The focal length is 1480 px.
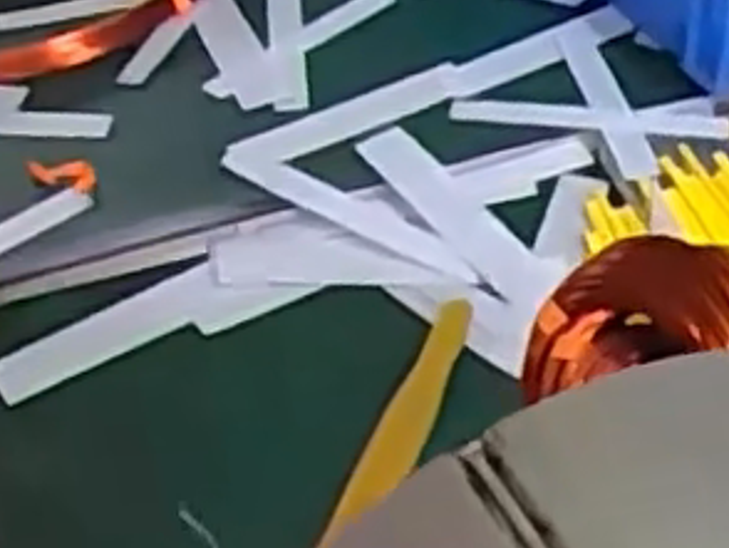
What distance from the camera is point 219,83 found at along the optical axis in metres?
0.632

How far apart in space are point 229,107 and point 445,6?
131 millimetres

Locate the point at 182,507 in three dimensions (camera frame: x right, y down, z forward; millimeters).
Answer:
(-58, 74, 468)

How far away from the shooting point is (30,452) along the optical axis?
1.626 ft

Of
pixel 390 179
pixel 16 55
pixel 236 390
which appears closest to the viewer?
pixel 236 390

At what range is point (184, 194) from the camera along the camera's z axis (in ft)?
1.877

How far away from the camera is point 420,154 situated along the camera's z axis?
593 millimetres

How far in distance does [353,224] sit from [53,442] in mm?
143

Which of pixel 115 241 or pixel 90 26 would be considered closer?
pixel 115 241

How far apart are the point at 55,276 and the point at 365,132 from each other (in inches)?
5.49

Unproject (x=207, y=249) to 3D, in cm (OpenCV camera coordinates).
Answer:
(-6.0, -0.9, 55.7)

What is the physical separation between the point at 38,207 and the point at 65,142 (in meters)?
0.042

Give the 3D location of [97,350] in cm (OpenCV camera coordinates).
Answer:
(-9.5, 2.7, 52.4)

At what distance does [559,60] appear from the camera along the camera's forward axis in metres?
0.641

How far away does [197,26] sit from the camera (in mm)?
663

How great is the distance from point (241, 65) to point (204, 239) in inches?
4.49

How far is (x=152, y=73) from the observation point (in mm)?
643

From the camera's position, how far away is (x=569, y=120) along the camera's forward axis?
61.1cm

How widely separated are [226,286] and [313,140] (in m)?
0.084

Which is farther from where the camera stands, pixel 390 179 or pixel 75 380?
pixel 390 179

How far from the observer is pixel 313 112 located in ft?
2.014

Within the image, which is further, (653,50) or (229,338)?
(653,50)

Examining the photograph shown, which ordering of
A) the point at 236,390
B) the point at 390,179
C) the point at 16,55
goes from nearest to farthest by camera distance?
1. the point at 236,390
2. the point at 390,179
3. the point at 16,55
